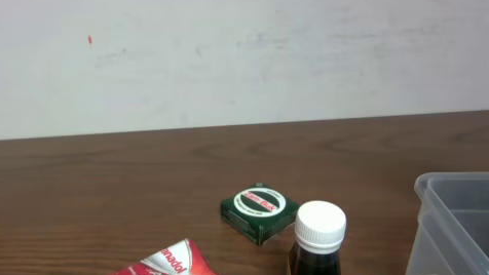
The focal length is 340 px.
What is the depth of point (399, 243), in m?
0.333
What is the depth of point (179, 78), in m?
0.584
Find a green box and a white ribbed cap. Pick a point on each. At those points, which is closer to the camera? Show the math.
Green box: at (258, 210), depth ≈ 35.7 cm
White ribbed cap: at (320, 218), depth ≈ 20.7 cm
Compare the depths: 20.7 < 35.7
Answer: white ribbed cap
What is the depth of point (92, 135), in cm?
64.1
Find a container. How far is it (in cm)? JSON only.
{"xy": [463, 274], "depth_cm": 21.0}
